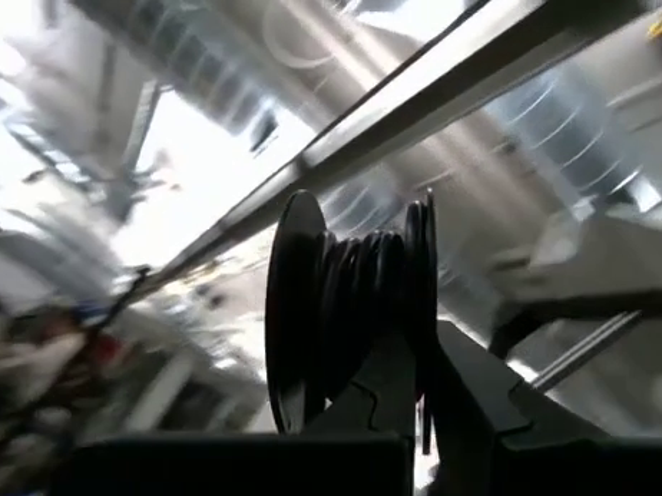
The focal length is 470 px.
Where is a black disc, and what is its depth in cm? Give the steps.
Position in the image: (301, 321)
Edge pixels: (266, 309), (317, 314)
Span in the image = sqrt((317 - 266)^2 + (314 - 309)^2) = 51 px
Actual span: about 1.2 cm
Distance = focal length * actual span / span in the image = 470 * 1.2 / 51 = 11.1 cm
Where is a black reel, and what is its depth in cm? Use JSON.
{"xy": [351, 287], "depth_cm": 10.7}
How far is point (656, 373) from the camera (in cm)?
341.7
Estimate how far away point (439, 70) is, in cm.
120.5
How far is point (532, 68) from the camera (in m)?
1.07
